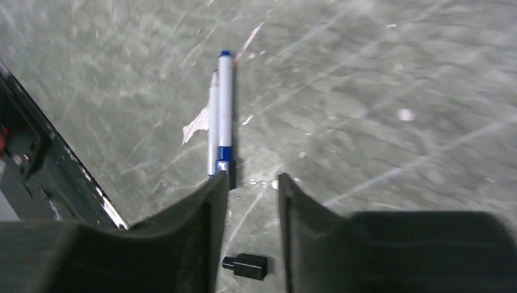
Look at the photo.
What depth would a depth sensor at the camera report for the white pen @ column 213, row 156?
The white pen @ column 213, row 156 sits about 20.2 centimeters away.
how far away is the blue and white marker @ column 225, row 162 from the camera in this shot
It's about 19.6 centimeters away.
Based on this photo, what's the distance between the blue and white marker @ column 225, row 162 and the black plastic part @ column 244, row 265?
7.6 centimeters
